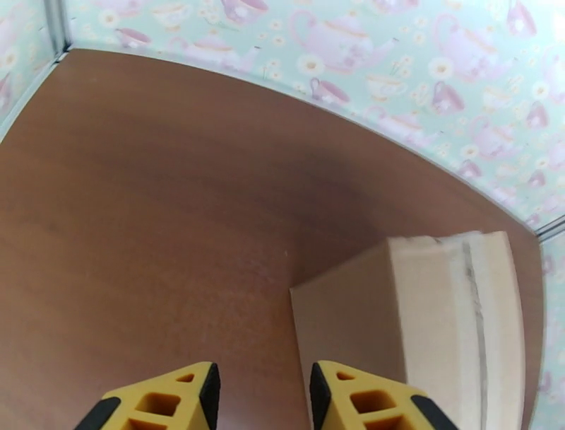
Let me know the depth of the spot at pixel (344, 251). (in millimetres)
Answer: It's roughly 320mm from the lens.
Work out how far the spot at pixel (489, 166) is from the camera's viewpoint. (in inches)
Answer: I'd say 17.3in.
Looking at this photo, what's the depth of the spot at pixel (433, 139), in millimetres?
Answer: Somewhere near 435mm.
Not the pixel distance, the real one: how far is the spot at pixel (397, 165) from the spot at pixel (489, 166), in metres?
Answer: Looks like 0.245m.
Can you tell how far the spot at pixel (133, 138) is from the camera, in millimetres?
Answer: Close to 300mm.
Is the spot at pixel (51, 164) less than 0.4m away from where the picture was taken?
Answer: Yes.
